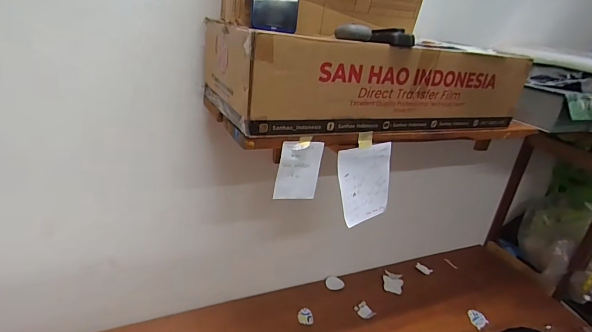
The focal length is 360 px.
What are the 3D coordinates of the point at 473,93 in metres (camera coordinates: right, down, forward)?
(0.361, -0.147, 0.733)

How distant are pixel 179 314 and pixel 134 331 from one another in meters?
0.130

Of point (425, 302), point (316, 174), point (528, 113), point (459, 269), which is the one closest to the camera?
point (316, 174)

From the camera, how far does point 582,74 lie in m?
0.870

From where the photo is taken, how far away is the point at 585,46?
127.0 cm

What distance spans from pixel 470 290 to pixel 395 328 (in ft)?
1.261

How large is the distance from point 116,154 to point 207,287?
0.470 m

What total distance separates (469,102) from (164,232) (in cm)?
84.7

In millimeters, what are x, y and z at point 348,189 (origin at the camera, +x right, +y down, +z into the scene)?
(97, 43, 666)

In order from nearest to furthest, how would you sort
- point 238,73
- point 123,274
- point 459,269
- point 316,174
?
1. point 238,73
2. point 316,174
3. point 123,274
4. point 459,269

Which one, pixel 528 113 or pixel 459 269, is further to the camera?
pixel 459 269

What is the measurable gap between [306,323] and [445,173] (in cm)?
78.2

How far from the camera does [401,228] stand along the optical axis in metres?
1.417

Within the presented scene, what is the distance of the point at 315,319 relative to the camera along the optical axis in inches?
43.15

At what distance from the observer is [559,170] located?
4.995 ft

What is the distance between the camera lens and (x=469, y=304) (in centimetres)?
125.3

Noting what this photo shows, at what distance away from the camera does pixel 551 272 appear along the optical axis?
1.368 m

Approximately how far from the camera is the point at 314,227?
4.004 ft

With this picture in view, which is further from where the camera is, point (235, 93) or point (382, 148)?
point (382, 148)

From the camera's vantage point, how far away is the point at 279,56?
524 mm

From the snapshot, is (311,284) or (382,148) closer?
(382,148)

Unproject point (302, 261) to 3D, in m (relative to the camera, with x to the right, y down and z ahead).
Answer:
(0.021, 0.321, 1.213)

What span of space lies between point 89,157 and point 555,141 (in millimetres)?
1607
